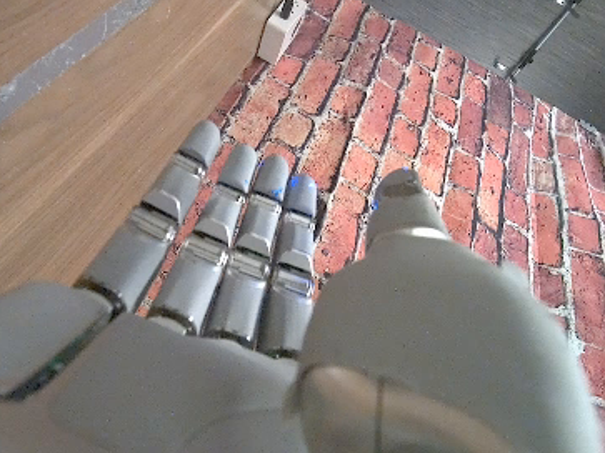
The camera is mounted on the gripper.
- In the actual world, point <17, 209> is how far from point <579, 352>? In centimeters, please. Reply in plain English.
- Straight line: 78.9 cm.
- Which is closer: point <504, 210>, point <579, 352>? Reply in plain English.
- The closer one is point <579, 352>.
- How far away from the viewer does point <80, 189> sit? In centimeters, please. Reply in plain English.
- The depth is 32.3 cm.
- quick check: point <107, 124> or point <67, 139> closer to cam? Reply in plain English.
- point <67, 139>
